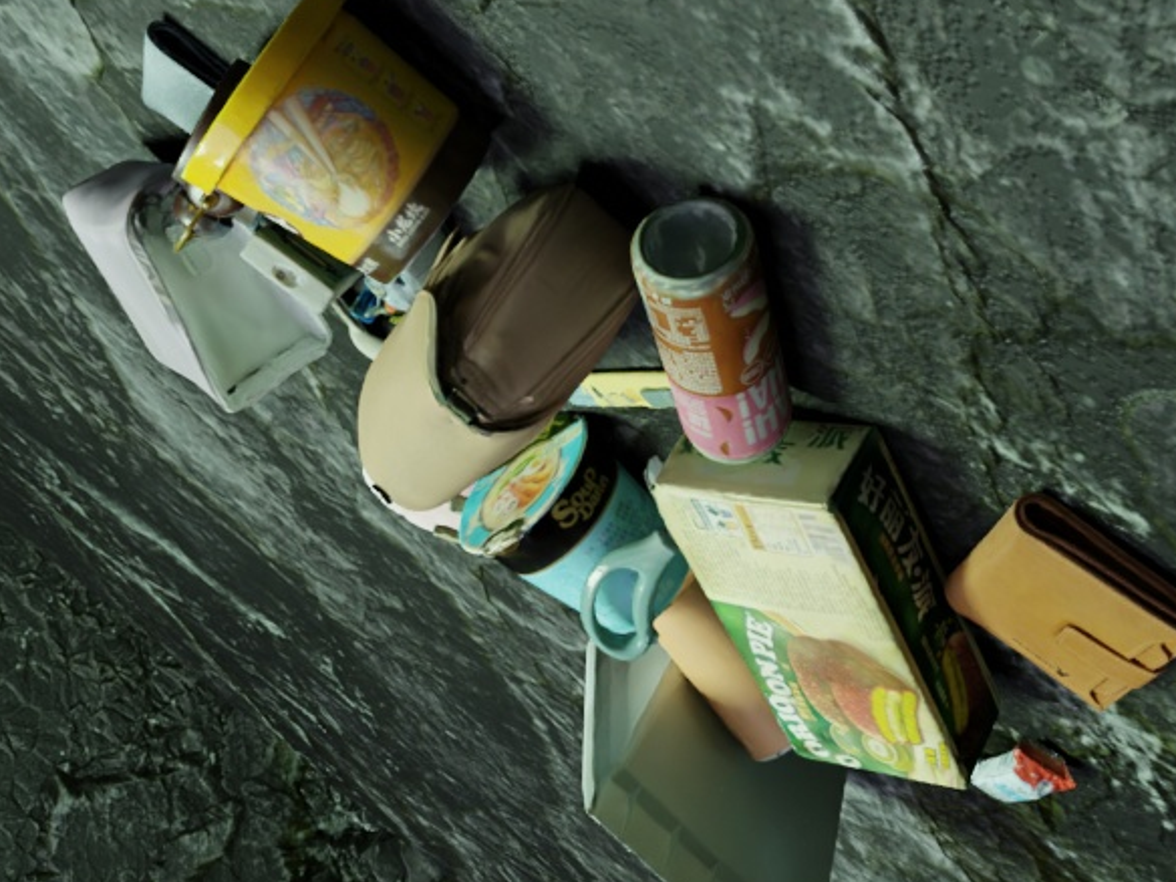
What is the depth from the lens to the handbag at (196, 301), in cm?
117.2
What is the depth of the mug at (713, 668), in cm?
120.6
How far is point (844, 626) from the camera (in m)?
0.975
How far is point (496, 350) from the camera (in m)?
0.891
